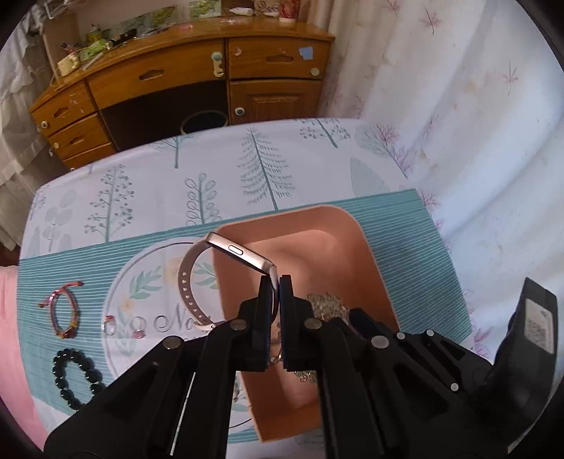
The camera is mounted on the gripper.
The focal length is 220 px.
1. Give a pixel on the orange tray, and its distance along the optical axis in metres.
356,248, 0.191 m
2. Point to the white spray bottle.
I can't spot any white spray bottle.
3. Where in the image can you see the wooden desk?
177,77
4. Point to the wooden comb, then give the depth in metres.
I can't answer that: there isn't a wooden comb in the photo.
